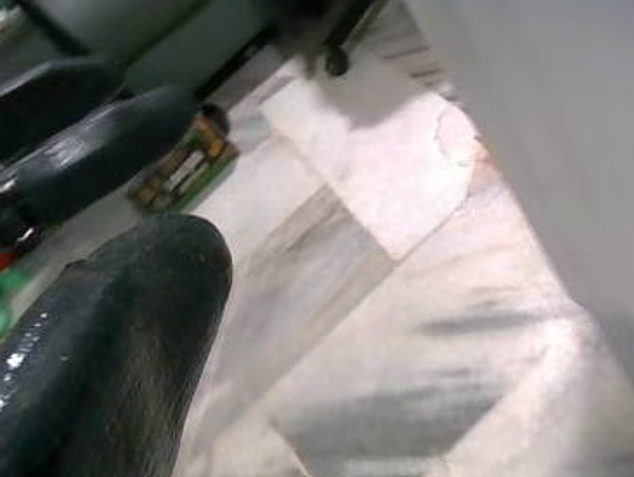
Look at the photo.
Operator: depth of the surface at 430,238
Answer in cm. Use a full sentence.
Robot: The surface at 430,238 has a depth from the camera of 113.1 cm.
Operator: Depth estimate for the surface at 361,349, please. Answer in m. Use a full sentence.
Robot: The camera sees the surface at 361,349 at a depth of 1.080 m.
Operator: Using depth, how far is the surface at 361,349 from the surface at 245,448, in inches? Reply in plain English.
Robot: Straight-line distance, the surface at 361,349 to the surface at 245,448: 9.0 in.
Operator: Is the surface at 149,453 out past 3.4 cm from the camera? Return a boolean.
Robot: true
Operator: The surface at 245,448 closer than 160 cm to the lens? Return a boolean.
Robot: true
